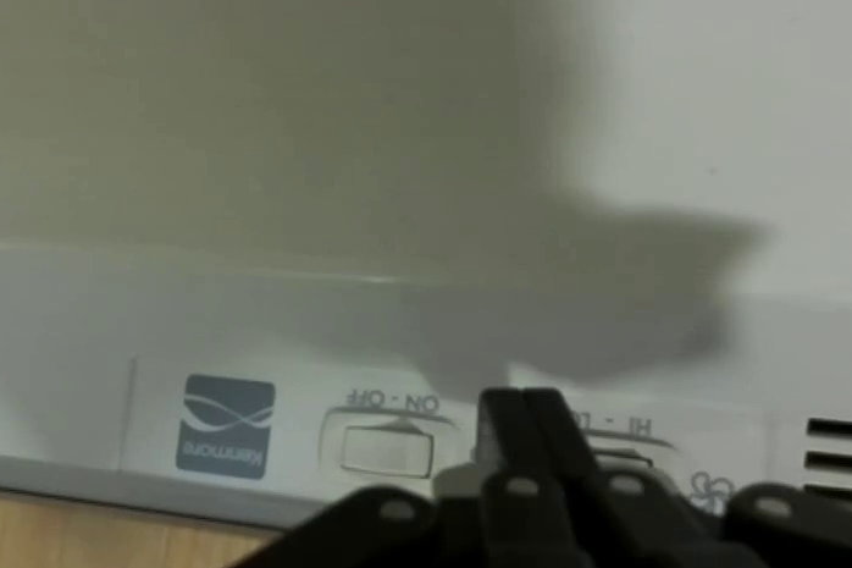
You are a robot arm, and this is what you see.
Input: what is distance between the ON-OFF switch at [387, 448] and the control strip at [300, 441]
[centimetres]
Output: 2.1cm
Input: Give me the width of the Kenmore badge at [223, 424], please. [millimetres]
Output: It measures about 23mm.
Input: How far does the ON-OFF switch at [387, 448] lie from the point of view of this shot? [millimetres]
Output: 200mm from the camera.
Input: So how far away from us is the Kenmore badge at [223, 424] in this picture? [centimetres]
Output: 21.1cm from the camera.
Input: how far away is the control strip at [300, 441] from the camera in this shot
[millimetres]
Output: That's 206mm.
